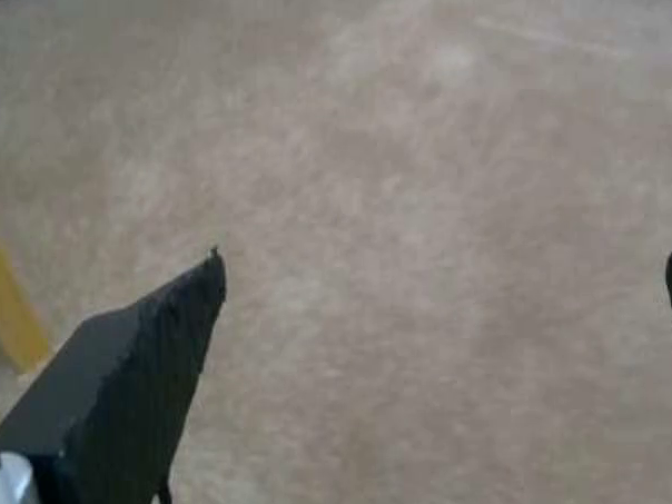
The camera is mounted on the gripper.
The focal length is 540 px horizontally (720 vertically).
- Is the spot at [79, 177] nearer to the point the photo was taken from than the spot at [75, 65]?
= Yes.
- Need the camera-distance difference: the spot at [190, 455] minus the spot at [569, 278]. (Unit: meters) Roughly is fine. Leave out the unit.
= -0.06
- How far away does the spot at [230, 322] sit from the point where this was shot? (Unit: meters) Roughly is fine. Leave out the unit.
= 0.46
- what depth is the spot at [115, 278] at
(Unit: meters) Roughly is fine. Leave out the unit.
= 0.52
